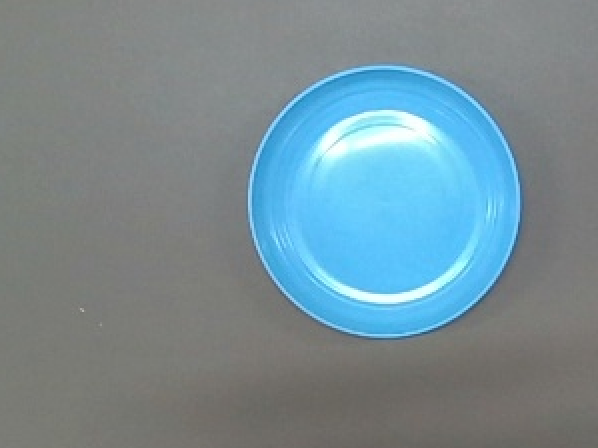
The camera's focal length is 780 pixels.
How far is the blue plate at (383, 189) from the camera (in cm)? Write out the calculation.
Real span ≈ 19.7 cm
Opposite edges: (384, 67), (384, 337)
Span in pixels = 337 − 67 = 270 px
Distance from the camera = focal length × real span / span in pixels = 780 × 19.7 / 270 = 56.9 cm
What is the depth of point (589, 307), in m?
0.595
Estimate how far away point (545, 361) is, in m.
0.599
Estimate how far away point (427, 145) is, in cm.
57.5
